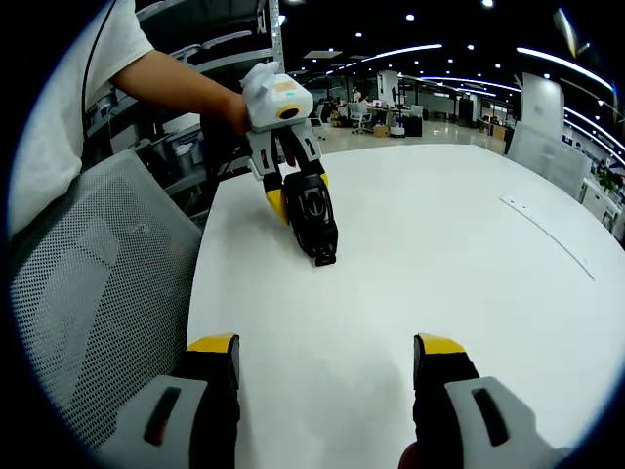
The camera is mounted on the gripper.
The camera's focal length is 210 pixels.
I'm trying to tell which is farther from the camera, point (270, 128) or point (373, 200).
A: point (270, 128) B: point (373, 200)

B: point (373, 200)

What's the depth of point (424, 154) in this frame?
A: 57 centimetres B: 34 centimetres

A: 57 centimetres

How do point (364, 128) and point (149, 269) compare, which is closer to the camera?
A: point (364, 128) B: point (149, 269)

B: point (149, 269)

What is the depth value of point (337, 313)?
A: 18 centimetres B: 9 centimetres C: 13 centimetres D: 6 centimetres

A: 18 centimetres

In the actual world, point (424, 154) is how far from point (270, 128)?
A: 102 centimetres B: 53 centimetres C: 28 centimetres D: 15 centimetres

B: 53 centimetres

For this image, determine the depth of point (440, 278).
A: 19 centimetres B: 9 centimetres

A: 19 centimetres

